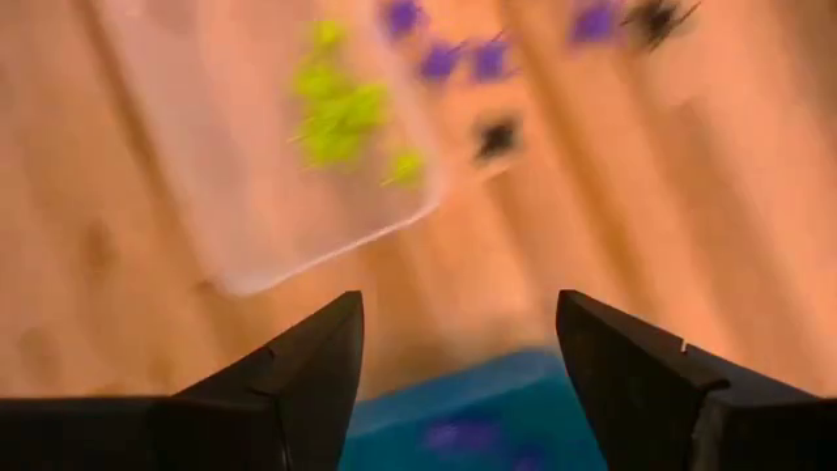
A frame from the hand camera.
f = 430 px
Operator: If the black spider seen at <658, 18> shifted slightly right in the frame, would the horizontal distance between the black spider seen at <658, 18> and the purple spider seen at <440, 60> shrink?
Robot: no
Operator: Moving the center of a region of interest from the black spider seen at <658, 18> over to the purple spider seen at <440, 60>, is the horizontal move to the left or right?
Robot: left
